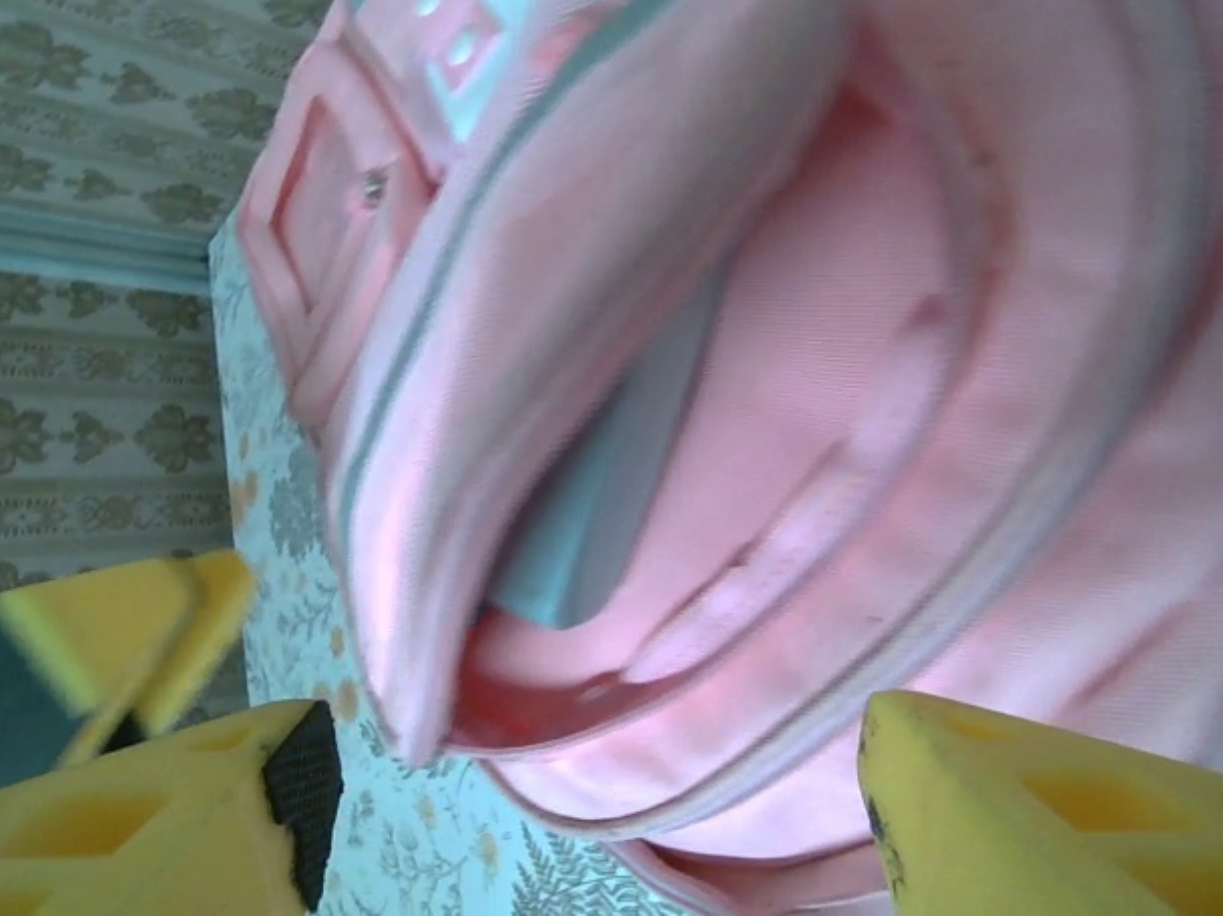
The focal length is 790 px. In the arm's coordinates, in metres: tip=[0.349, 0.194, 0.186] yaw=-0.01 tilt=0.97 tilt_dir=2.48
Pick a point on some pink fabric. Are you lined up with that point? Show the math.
Pink fabric: at (944, 479)
Where the gripper would land if it went straight down: (913, 643)
Offset right in the image ≈ 0.008 m
Offset up in the image ≈ 0.031 m
Image right, in the arm's axes = (cos(yaw), sin(yaw)) = (cos(-0.01), sin(-0.01)) = (1.000, -0.010)
Image up, in the arm's axes = (-sin(yaw), cos(yaw)) = (0.010, 1.000)
Move = offset right × image right + offset up × image up = 0.008 × (1.000, -0.010) + 0.031 × (0.010, 1.000) = (0.008, 0.031) m
New position = tip + move = (0.349, 0.194) + (0.008, 0.031) = (0.357, 0.225) m
Length of the move = √(0.008² + 0.031²) = 0.032 m
Lined up (within 0.02 m)? 0.032 ≥ 0.02, so no
